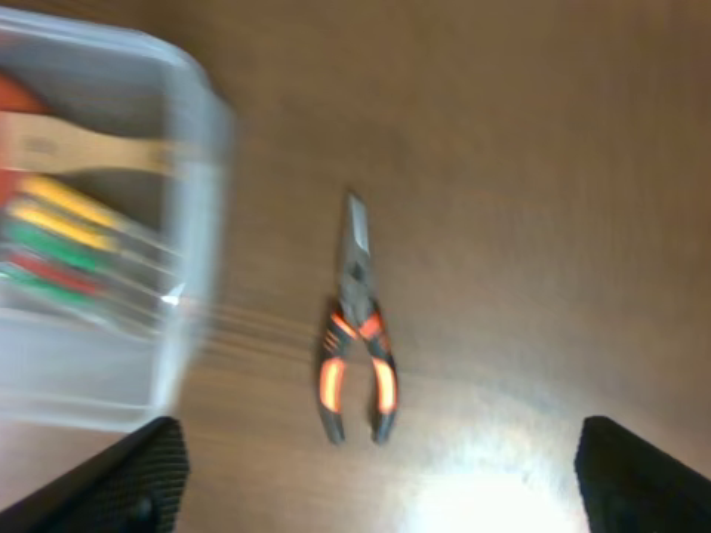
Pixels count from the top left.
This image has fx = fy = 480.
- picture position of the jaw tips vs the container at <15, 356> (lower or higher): Lower.
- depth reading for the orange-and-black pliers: 12.8 inches.
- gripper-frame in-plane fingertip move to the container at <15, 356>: 9.9 inches left / 4.9 inches down.
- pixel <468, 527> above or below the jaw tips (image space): Below.
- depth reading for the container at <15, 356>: 13.0 inches.
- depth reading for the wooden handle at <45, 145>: 11.3 inches.
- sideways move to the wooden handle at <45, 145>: 7.9 inches left.
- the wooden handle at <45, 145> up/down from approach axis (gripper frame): 0.7 inches up.
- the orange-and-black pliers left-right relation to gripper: Left.
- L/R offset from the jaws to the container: 9.9 inches left.
